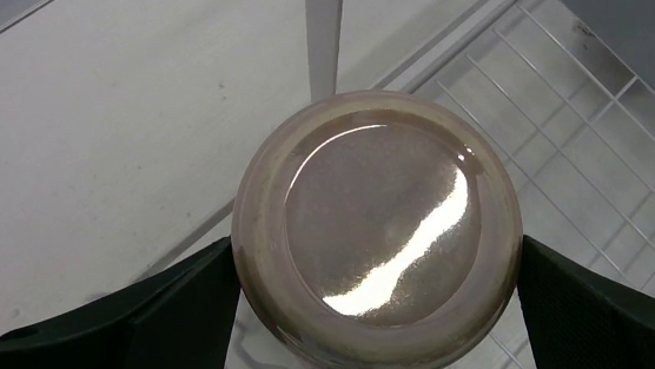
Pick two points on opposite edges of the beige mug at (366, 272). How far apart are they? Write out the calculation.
Real span ≈ 7.5 cm
Endpoints: (252, 306), (521, 227)
Apparent span = √((521 - 252)² + (306 - 227)²) = 280 px
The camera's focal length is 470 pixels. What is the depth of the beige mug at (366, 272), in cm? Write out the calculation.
Distance = focal length · real span / apparent span = 470 · 7.5 / 280 = 12.6 cm
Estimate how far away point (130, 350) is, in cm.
8.0
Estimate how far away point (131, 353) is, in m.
0.081
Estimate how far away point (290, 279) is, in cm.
11.6
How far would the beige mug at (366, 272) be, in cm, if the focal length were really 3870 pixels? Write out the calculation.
Distance = focal length · real span / apparent span = 3870 · 7.5 / 280 = 103.7 cm
